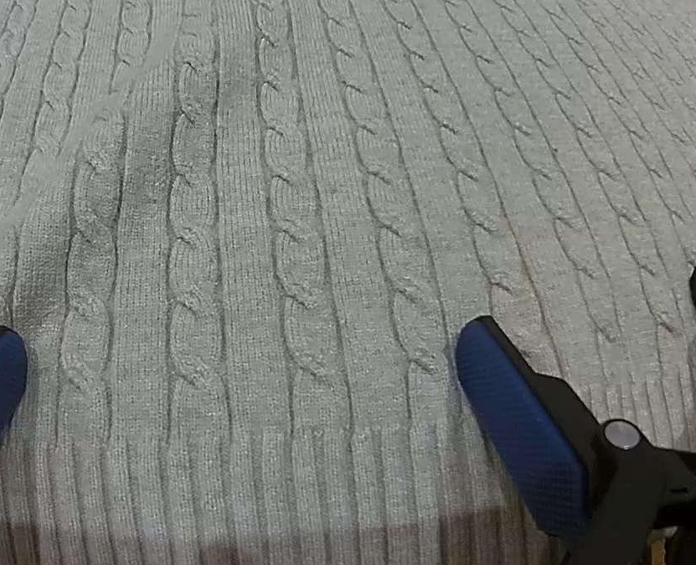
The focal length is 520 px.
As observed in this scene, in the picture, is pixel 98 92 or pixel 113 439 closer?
pixel 113 439

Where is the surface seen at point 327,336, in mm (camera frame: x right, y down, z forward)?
(-4, 12, 113)

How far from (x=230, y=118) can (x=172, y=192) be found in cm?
3.0

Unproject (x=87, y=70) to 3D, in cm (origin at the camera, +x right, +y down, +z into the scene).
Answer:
(-8.1, -6.7, 13.8)

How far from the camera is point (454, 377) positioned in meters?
0.114

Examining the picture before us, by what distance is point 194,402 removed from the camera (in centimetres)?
10.2

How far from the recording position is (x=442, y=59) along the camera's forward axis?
16.4cm

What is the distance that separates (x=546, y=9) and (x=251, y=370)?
195 mm

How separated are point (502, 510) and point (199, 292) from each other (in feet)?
0.276

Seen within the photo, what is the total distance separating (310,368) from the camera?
109 millimetres

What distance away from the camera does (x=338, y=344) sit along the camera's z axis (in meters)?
0.113

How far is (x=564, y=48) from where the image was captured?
7.10 inches

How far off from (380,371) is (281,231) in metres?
0.041

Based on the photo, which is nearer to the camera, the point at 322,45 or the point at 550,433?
the point at 550,433

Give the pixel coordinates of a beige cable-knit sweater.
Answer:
[311, 158]

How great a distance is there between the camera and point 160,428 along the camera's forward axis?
9.8 cm

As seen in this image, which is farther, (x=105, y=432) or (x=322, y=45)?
(x=322, y=45)

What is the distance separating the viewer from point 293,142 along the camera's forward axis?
0.136 meters
